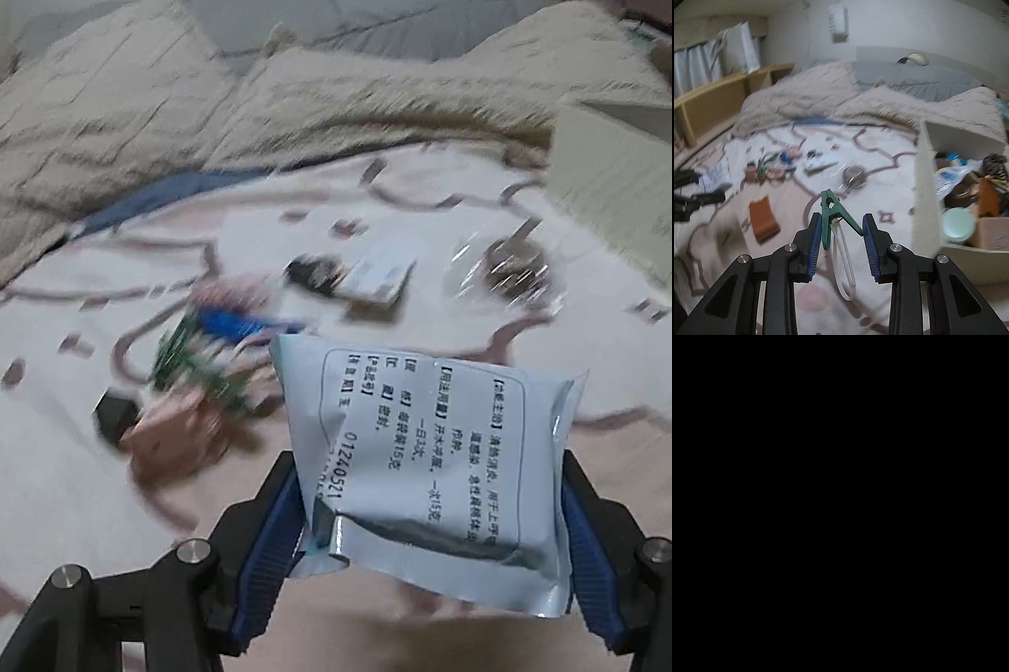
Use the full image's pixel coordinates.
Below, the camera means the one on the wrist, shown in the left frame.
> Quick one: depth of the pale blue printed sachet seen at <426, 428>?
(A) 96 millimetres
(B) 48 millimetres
(A)
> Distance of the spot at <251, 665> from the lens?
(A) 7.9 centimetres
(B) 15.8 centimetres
(B)
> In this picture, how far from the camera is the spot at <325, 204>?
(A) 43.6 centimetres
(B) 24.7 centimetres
(A)
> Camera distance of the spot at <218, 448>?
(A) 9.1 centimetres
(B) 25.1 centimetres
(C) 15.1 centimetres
(B)
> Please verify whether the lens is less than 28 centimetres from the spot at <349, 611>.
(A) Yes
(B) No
(A)
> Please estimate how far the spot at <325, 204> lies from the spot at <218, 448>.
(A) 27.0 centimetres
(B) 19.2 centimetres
(A)
